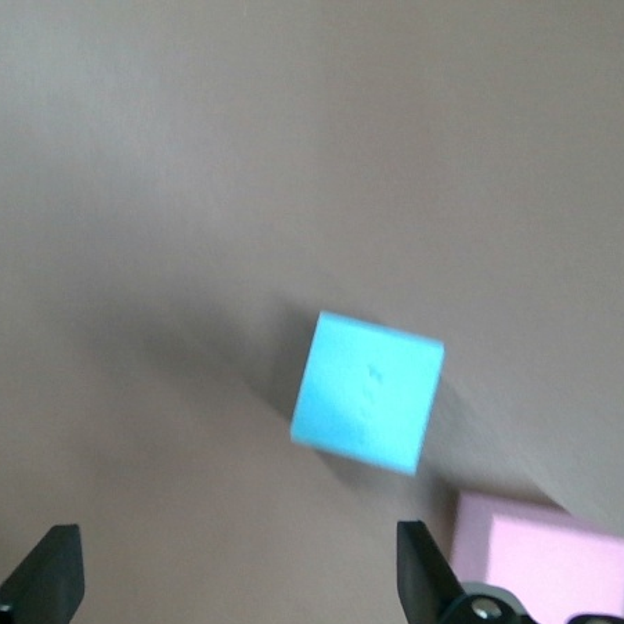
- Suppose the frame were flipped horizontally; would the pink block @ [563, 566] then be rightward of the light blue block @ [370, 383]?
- no
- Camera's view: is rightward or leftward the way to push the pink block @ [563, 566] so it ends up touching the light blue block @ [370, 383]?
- leftward
